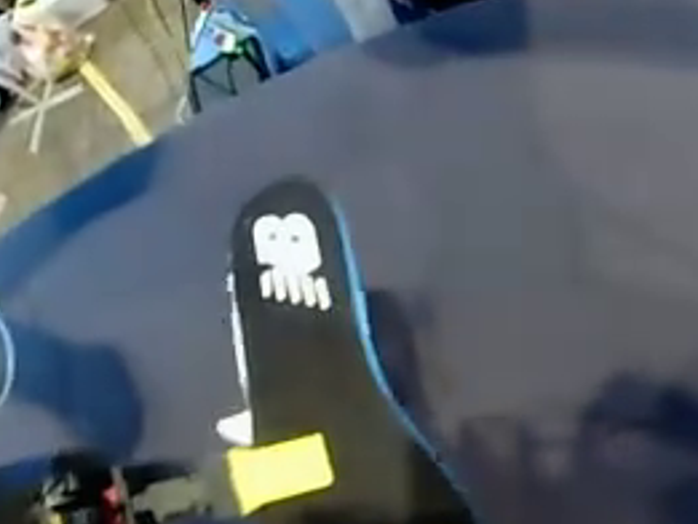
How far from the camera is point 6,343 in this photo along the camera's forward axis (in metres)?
0.376

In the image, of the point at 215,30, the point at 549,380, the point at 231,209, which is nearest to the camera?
the point at 549,380

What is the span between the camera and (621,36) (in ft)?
1.602

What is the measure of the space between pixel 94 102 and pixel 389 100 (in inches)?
68.19

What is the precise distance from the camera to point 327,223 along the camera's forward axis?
268 mm

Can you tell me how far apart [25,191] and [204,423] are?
182.8cm

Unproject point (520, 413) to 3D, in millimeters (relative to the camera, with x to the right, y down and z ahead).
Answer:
(136, 116, 420)

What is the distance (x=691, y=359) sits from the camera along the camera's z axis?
38.5 cm

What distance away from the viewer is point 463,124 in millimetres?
513

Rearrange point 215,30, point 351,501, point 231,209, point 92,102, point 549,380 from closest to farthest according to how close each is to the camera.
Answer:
1. point 351,501
2. point 549,380
3. point 231,209
4. point 215,30
5. point 92,102

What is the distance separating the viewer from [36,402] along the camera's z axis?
23.34 inches

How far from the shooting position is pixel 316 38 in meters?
0.925

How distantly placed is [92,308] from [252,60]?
838 mm

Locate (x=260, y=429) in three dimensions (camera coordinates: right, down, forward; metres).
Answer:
(-0.039, 0.073, 0.238)

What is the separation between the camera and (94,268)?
61.5 cm

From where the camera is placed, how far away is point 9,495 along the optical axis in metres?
0.209

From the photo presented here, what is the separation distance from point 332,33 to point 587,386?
2.425ft

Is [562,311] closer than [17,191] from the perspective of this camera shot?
Yes

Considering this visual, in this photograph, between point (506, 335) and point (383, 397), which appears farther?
point (506, 335)

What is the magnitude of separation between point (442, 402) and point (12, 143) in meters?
2.288

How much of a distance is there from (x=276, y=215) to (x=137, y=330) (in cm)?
35.3

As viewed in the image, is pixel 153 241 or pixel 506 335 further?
pixel 153 241

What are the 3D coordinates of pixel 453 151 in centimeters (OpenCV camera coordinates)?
(9.5, -10.3, 50.8)
